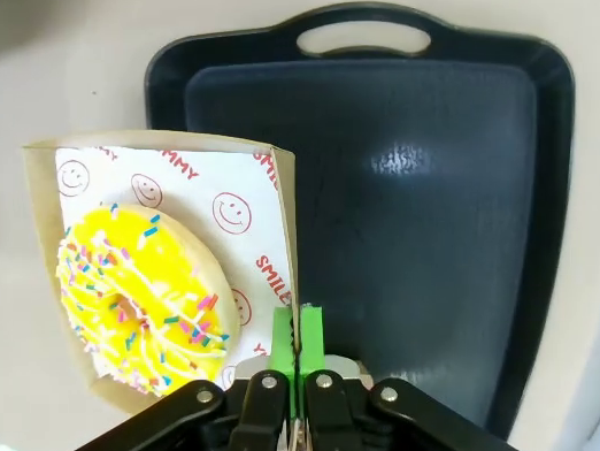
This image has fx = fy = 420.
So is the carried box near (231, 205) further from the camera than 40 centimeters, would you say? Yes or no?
No
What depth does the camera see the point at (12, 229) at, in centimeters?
Somewhere near 33.1 centimeters.
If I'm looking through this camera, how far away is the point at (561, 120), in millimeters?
The depth is 238 millimeters.
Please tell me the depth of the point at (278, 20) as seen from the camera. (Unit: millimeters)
It's 258 millimeters away.
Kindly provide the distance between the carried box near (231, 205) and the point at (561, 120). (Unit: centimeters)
~23.0 centimeters
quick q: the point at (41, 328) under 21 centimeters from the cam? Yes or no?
No
